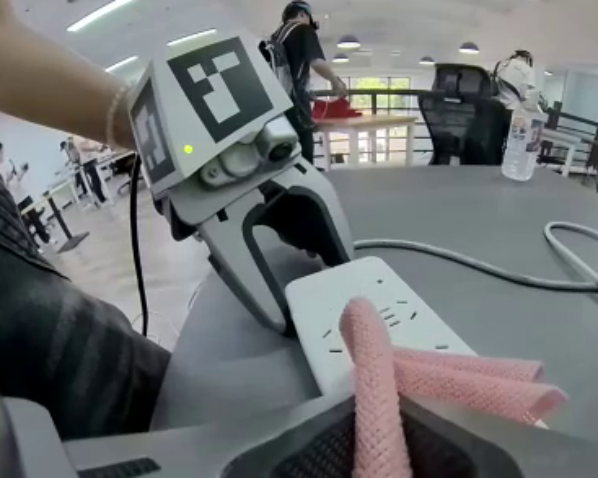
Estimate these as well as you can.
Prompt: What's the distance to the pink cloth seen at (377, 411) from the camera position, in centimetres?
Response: Around 7.1 centimetres.

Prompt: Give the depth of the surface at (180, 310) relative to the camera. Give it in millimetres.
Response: I'd say 1528 millimetres.

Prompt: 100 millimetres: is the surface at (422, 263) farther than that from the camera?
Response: Yep

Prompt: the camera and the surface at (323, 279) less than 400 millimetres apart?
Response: Yep

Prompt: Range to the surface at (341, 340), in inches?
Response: The camera is 5.4 inches from the surface at (341, 340).

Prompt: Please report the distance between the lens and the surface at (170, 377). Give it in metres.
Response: 0.171 metres from the camera.

